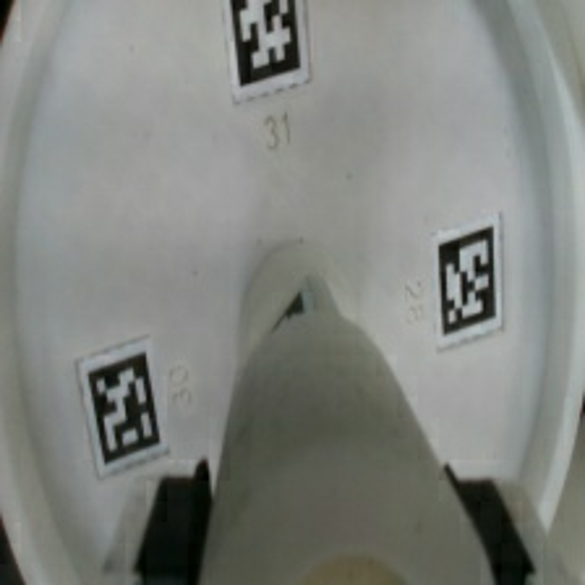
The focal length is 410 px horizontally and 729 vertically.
- From the camera, how far is the spot at (238, 131)?
(1) 13.6 cm (2) 29.8 cm (3) 6.2 cm
- (1)
- Could you estimate how far the spot at (293, 71) is from the camera?
(1) 2.8 cm (2) 4.7 cm (3) 13.4 cm (4) 8.0 cm
- (3)
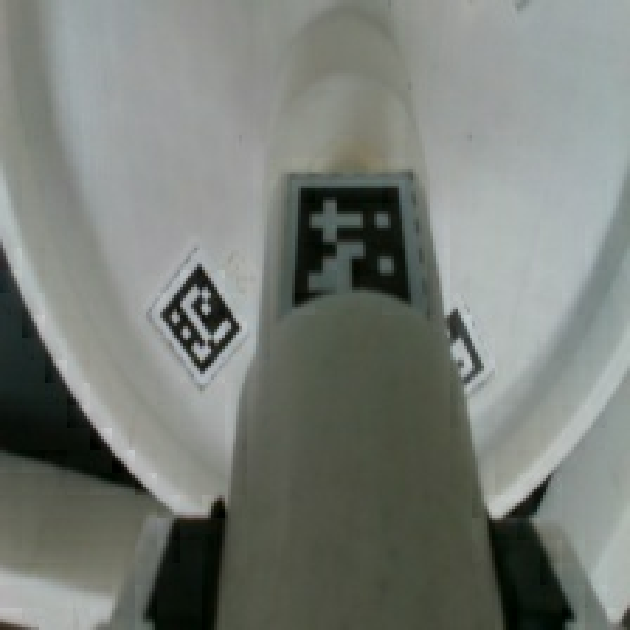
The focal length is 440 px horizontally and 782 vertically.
- From the camera, how far is the spot at (139, 66)?
(1) 2.5 cm (2) 7.5 cm (3) 4.4 cm (4) 12.8 cm
- (4)
- Could you estimate how far the spot at (504, 226) is from the camera?
(1) 23.1 cm (2) 37.1 cm (3) 9.0 cm (4) 14.4 cm
- (4)
